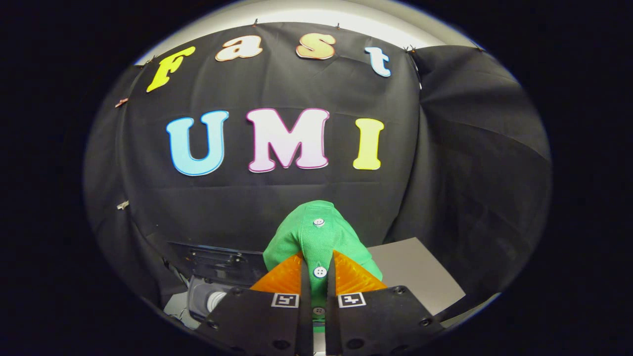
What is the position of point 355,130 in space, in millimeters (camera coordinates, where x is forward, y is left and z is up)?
(737, -170, 302)

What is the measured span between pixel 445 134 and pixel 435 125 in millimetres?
88

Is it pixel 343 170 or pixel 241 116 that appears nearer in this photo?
pixel 241 116

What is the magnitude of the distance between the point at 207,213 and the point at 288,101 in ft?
2.34

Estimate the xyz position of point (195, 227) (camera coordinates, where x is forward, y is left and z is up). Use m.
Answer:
(0.645, 0.671, -0.263)

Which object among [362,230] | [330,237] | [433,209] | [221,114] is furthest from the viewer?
[362,230]

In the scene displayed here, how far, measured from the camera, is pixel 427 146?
2.516ft

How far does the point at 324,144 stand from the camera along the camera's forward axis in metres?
0.72

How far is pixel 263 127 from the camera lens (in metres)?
0.61

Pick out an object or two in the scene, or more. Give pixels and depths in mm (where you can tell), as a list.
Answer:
- buttoned shirt [319, 233]: 131 mm
- grey table [415, 272]: 286 mm
- washing machine [212, 276]

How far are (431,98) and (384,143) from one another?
46.2 cm

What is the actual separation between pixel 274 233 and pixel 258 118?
655 mm

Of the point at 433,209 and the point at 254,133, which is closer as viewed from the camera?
the point at 254,133

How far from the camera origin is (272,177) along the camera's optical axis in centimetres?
70.2

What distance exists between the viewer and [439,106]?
1.951ft

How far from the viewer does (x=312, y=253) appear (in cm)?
11.8

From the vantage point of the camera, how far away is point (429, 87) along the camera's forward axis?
603 mm

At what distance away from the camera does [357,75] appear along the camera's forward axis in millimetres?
624
